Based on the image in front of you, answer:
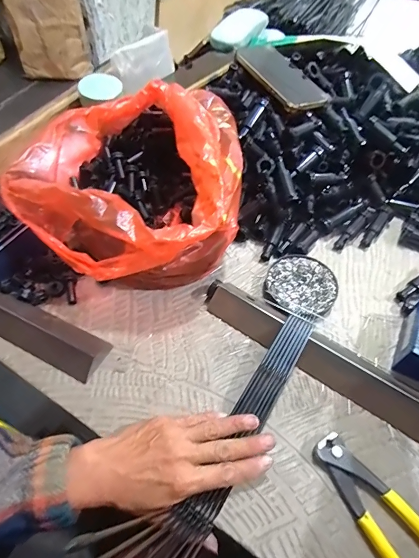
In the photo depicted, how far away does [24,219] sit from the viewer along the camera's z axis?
378mm

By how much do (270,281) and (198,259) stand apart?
0.312 ft

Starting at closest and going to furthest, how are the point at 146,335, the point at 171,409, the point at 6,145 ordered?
the point at 171,409 → the point at 146,335 → the point at 6,145

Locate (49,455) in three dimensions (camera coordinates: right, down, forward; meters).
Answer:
(-0.136, 0.150, 0.292)

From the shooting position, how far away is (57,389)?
0.369 m

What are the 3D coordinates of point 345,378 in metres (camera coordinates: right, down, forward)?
(0.137, 0.100, 0.363)

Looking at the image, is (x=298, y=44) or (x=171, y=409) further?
(x=298, y=44)

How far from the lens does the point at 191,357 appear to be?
392 millimetres

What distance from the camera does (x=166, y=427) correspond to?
32.0 cm

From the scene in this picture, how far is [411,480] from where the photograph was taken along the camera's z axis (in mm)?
329

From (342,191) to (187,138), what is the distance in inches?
9.03

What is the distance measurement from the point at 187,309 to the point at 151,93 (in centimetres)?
29.4

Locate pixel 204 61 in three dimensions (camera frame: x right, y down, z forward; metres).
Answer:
(-0.010, -0.387, 0.621)

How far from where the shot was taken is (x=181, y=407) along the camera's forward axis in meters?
0.362

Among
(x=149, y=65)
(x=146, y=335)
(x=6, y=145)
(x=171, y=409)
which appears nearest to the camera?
(x=171, y=409)

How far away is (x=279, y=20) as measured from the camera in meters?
0.772

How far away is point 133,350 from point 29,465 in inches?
5.78

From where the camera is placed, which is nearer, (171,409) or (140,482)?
(140,482)

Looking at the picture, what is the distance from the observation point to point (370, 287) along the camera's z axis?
45.2 cm

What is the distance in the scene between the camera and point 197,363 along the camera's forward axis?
15.30 inches

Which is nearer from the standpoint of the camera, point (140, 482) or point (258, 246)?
point (140, 482)

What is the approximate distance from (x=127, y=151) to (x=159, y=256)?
0.216 meters

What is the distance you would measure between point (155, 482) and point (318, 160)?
17.22 inches
